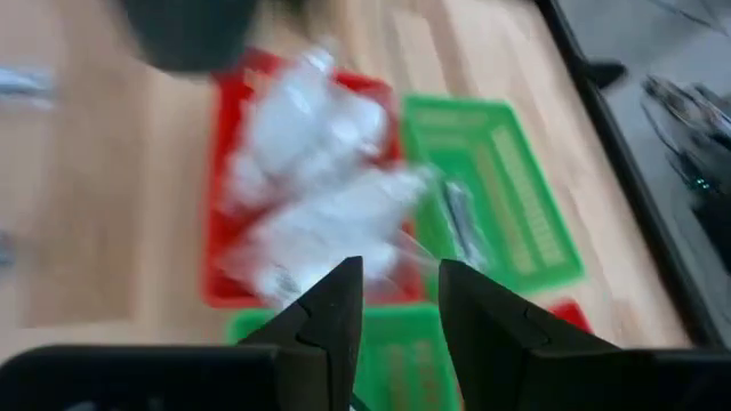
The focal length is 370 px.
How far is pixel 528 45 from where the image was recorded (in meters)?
0.49

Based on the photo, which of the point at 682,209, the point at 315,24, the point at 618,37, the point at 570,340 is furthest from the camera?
the point at 618,37

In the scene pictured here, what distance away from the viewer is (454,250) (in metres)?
0.23

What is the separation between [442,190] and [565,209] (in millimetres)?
161

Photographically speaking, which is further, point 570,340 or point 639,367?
point 570,340

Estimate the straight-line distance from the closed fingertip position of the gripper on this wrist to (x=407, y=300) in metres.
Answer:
0.10

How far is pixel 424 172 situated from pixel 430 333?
92 millimetres

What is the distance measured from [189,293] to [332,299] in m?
0.16

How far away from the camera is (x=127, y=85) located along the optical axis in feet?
0.79

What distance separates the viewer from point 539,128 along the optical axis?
1.374 ft

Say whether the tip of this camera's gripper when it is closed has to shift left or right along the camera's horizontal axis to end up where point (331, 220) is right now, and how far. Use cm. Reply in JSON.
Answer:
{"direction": "left", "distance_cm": 2.6}

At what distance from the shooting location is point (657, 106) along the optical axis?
104.53 inches

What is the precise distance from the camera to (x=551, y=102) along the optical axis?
45.2 centimetres

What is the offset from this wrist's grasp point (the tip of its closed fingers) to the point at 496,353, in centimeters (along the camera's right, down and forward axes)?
(1.4, 0.9, -4.0)

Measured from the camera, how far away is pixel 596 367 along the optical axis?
43mm

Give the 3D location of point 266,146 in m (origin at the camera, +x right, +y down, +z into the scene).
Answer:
(-0.051, -0.032, 0.193)

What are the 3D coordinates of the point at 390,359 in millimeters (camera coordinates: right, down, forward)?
(16, 93, 228)

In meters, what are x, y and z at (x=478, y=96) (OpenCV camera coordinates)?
(0.122, -0.120, 0.395)

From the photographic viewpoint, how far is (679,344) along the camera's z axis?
367 millimetres

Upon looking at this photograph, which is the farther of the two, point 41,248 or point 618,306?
point 618,306

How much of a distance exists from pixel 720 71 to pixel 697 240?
1456 millimetres

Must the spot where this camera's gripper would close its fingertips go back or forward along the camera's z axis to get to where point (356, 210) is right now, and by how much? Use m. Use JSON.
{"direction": "forward", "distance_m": 0.076}

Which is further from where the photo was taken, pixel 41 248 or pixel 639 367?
pixel 41 248

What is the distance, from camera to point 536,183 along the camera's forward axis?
291mm

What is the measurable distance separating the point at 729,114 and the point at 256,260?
129.38 inches

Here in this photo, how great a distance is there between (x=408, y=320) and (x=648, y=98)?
3.30 m

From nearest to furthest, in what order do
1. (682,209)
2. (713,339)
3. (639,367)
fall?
(639,367)
(713,339)
(682,209)
